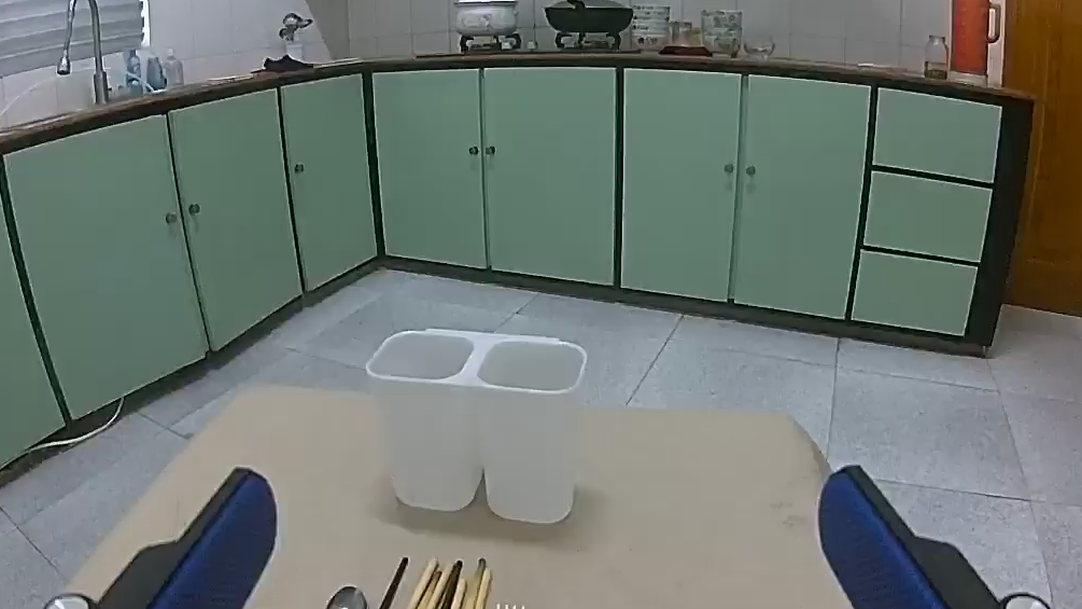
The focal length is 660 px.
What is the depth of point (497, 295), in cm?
222.9
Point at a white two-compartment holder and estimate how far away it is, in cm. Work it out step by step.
Pixel: (465, 402)
Edge pixels: (382, 415), (576, 433)
Apparent size = sqrt((576 - 382)^2 + (433 - 415)^2) = 195 px
True size: about 13.9 cm
Depth = focal length * true size / apparent size = 660 * 13.9 / 195 = 47.0 cm
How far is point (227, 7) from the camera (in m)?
2.139
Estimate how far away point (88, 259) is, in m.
1.329
